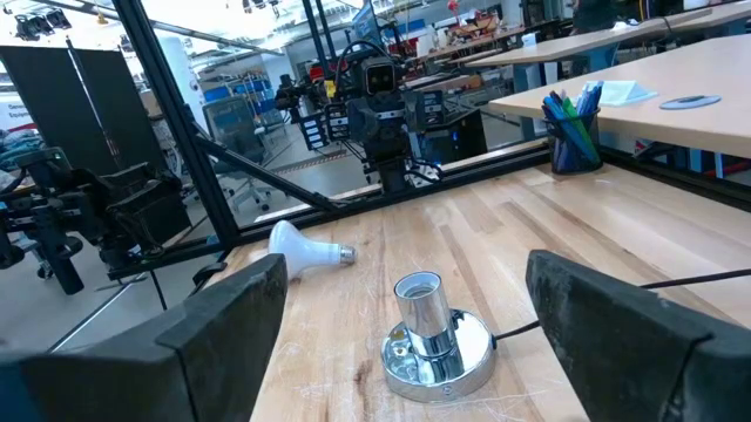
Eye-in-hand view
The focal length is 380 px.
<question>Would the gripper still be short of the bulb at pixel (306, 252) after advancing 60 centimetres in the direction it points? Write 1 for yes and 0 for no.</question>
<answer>0</answer>
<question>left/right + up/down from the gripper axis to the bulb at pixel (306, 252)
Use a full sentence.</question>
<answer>The sideways and vertical offset from the gripper's axis to the bulb at pixel (306, 252) is 11.0 centimetres left and 18.9 centimetres down.</answer>
